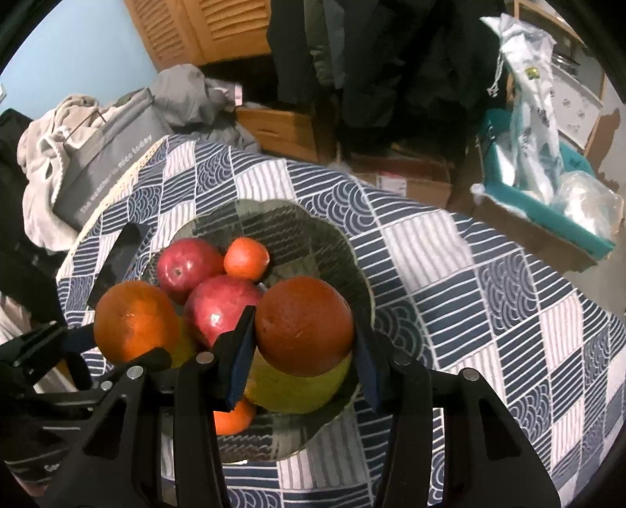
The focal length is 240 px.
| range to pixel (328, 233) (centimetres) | 20.7 |
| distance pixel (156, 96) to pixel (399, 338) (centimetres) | 80.0 |
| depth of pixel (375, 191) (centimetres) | 24.4 |
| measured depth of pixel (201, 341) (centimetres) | 16.6 |
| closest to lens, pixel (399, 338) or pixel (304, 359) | pixel (304, 359) |
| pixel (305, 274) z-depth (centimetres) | 23.7 |
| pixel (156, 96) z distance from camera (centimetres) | 49.9 |
